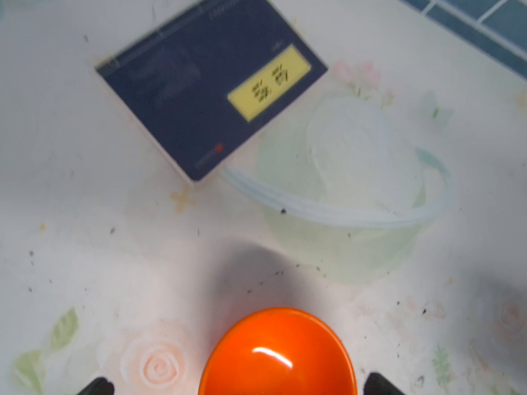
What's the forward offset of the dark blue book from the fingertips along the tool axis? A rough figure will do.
22 centimeters
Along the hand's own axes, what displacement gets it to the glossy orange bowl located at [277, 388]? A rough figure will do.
Right: 3 centimeters, then down: 12 centimeters, then forward: 7 centimeters
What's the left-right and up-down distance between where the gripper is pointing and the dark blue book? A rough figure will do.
Left: 2 centimeters, then up: 10 centimeters
